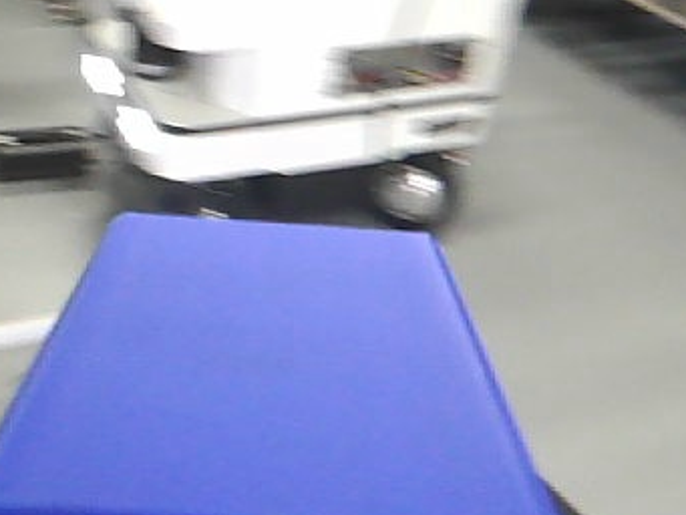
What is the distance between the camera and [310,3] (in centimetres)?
170.2

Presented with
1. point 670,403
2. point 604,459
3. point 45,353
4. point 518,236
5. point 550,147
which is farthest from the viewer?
point 550,147

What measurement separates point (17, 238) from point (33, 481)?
6.546 feet

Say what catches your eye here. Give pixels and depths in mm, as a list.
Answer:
- blue plastic bin (262, 411): 90 mm

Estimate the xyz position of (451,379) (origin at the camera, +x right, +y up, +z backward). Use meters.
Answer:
(0.010, -0.012, -0.098)

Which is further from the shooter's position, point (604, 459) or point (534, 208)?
point (534, 208)

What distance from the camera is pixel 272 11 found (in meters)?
1.672

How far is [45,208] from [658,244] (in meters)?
1.336

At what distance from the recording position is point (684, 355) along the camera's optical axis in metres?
1.934

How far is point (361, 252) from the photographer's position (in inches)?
4.91

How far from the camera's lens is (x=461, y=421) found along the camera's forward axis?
9.1 centimetres

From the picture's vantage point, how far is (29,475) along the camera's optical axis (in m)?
0.076

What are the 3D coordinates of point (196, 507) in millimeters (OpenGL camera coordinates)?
(-11, -19, -76)

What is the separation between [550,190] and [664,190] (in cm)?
29.3

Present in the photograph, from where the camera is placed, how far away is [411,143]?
1993 mm

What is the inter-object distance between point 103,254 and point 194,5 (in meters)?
1.599

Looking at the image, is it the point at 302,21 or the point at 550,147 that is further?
the point at 550,147

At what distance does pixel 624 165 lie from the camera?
8.465 feet
